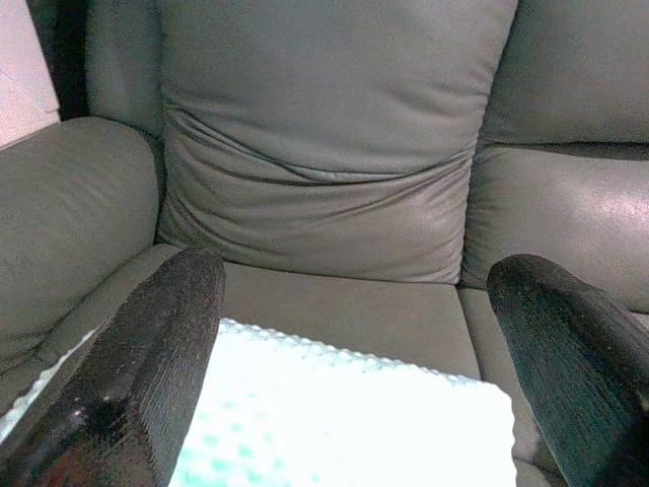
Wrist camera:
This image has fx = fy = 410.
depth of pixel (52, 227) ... 53.8 cm
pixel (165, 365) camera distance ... 6.5 cm
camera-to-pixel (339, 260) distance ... 65.3 cm
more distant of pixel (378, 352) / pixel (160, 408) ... pixel (378, 352)
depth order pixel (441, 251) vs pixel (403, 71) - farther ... pixel (441, 251)
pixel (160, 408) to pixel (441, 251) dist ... 64.4 cm
